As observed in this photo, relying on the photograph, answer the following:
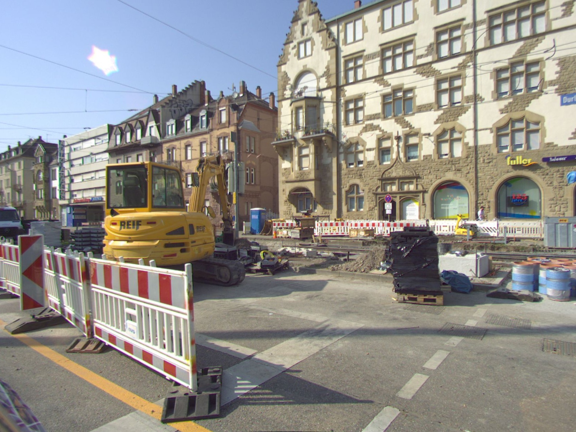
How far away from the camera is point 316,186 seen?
106ft

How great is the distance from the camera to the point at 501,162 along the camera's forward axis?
79.1 ft

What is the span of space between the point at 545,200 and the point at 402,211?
368 inches

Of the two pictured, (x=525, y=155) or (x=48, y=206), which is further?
(x=48, y=206)

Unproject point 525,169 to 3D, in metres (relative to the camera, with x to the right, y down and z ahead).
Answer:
(15.45, -2.98, 23.30)

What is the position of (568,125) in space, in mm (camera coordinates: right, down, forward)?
(17216, -5393, 21942)

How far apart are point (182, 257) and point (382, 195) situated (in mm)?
24678

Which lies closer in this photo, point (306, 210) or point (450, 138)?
point (450, 138)

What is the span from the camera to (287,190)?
110 ft

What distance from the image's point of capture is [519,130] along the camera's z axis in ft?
77.7

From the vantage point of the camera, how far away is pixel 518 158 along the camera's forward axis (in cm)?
2330

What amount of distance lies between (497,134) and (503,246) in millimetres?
12748

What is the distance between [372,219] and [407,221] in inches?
113

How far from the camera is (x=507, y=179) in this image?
78.7ft

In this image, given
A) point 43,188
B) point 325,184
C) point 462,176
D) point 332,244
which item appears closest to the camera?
point 332,244

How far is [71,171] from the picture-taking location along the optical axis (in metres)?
65.5

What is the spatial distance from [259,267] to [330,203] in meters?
23.3

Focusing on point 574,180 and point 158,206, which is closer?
point 158,206

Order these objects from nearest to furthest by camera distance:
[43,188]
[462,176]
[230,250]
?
[230,250] < [462,176] < [43,188]

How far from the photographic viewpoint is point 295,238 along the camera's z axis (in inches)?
797

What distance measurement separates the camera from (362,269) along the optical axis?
850 centimetres

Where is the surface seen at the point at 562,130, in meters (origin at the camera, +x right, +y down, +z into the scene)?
(16.96, -5.12, 22.11)

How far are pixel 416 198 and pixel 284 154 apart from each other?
13.4m
